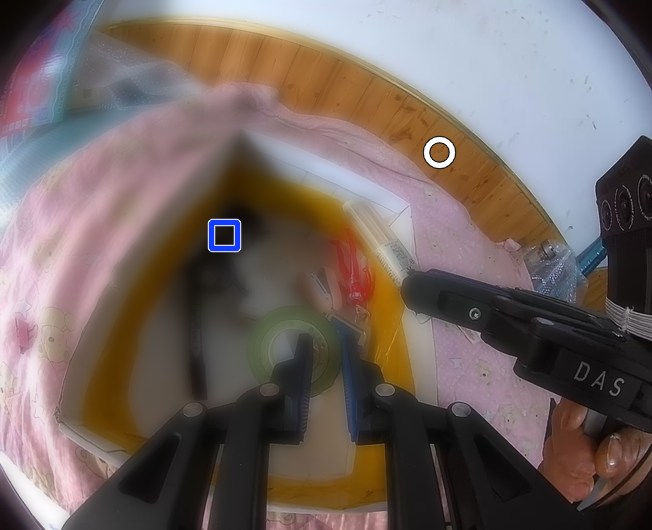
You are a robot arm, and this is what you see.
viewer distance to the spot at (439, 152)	55 centimeters
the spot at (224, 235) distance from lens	27 centimeters
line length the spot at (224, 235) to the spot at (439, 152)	57 centimeters
